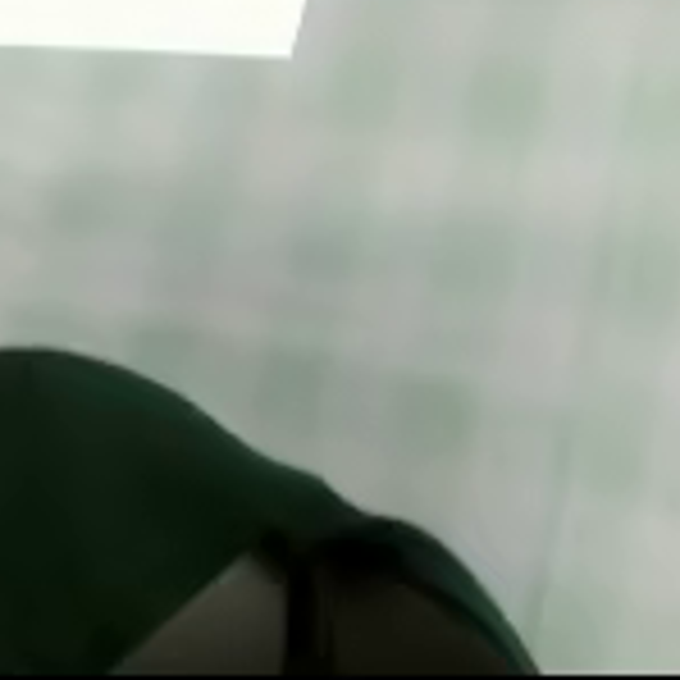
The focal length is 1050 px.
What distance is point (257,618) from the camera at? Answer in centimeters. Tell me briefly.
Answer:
14.7 centimeters from the camera.
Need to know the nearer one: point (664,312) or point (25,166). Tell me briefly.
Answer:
Looks like point (664,312).
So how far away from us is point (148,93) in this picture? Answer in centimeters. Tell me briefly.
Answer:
62.7 centimeters, roughly.
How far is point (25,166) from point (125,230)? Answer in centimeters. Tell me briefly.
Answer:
Roughly 9.1 centimeters.
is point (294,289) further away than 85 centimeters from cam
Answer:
No
